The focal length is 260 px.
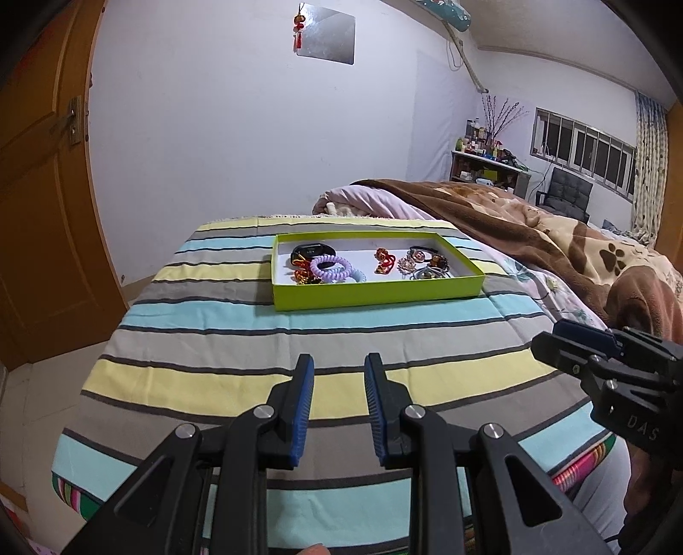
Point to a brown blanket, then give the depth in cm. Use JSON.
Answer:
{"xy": [534, 231], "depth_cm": 67.5}

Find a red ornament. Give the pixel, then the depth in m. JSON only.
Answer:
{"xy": [384, 261], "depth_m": 0.389}

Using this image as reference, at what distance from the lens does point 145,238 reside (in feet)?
3.423

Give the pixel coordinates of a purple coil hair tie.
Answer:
(331, 269)

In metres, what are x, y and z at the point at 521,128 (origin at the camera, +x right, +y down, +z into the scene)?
(1.806, -1.617, 1.723)

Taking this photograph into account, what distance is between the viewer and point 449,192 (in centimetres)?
92.3

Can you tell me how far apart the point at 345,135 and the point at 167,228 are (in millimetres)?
1158

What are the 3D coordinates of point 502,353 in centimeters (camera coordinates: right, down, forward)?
(18.4, 6.7, 24.5)

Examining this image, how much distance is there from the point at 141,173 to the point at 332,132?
42.56 inches

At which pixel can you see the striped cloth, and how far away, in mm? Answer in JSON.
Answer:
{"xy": [299, 342], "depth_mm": 253}

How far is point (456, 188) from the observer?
3.273 ft

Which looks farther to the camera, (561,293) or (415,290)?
(561,293)

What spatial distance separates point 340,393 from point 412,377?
0.067 m

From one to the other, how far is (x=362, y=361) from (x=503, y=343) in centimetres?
17.3

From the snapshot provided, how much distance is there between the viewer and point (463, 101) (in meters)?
1.835

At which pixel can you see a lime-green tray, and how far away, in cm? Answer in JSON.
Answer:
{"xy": [376, 295], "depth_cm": 29.7}

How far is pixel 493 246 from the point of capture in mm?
633

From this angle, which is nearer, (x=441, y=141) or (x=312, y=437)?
(x=312, y=437)

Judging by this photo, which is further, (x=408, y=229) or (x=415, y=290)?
(x=408, y=229)

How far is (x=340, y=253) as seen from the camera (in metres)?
0.412

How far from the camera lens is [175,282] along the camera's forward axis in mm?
323

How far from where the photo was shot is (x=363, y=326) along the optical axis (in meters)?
0.276
